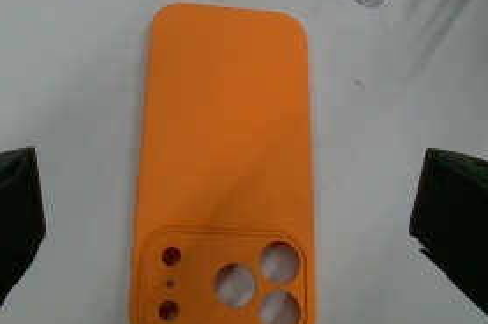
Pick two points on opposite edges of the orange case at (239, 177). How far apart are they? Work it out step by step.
Actual size: about 7.4 cm
Edges: (140, 177), (310, 177)
Apparent size = 310 - 140 = 170 px
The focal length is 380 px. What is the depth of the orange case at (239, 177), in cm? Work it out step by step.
Distance = focal length * actual size / apparent size = 380 * 7.4 / 170 = 16.5 cm
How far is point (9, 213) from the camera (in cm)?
7.2
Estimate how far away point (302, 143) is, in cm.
17.2
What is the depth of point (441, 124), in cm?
19.5
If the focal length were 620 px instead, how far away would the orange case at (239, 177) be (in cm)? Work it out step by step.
Distance = focal length * actual size / apparent size = 620 * 7.4 / 170 = 27.0 cm
